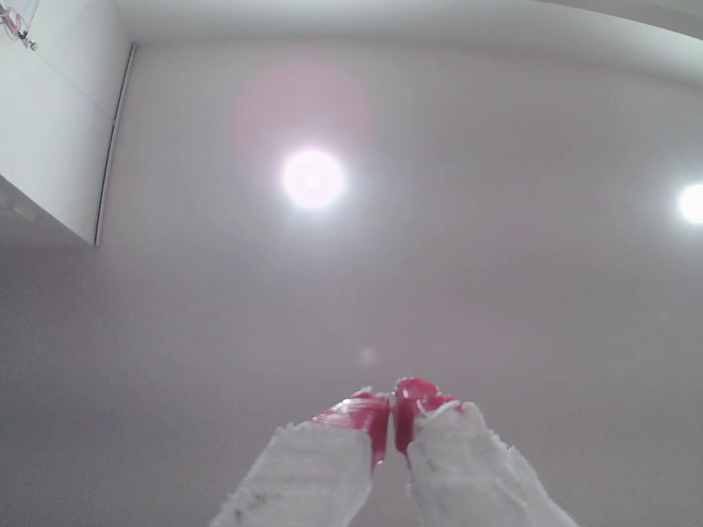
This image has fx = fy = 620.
From the lens, the surface at x=309, y=62 is about 630 mm away.
The surface at x=420, y=278 has a depth from the camera of 585 mm.
The image puts the surface at x=339, y=87 at a depth of 625 mm.
Seen from the camera, the surface at x=35, y=301 lies at a depth of 573 mm.
The distance of the surface at x=35, y=301 from the surface at x=416, y=253 is about 399 mm.
The surface at x=465, y=81 sits 632 mm from the camera.
